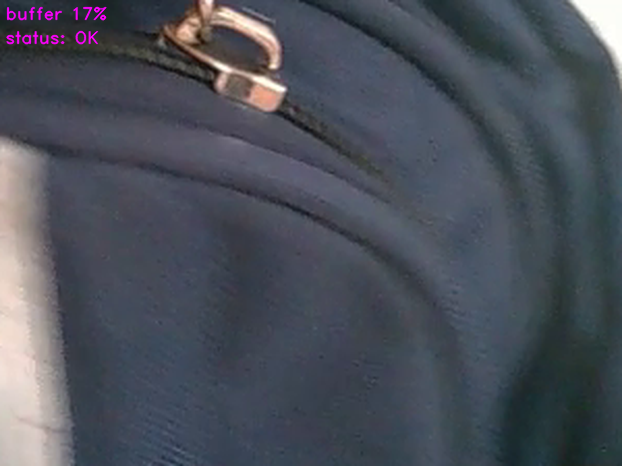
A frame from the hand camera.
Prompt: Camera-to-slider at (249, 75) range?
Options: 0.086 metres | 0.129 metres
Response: 0.086 metres

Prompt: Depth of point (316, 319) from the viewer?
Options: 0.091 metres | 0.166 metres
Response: 0.091 metres

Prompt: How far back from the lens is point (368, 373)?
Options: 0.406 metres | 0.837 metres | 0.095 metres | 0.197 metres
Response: 0.095 metres

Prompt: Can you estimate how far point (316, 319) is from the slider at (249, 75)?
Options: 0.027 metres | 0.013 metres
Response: 0.027 metres

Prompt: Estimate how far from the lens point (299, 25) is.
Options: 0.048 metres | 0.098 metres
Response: 0.098 metres

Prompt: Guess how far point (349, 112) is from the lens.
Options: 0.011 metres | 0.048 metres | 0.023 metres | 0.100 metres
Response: 0.100 metres

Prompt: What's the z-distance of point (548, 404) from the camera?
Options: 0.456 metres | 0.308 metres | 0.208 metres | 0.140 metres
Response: 0.140 metres

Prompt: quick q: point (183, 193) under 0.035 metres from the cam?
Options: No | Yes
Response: No

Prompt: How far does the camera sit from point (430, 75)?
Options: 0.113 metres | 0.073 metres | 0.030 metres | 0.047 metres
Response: 0.113 metres

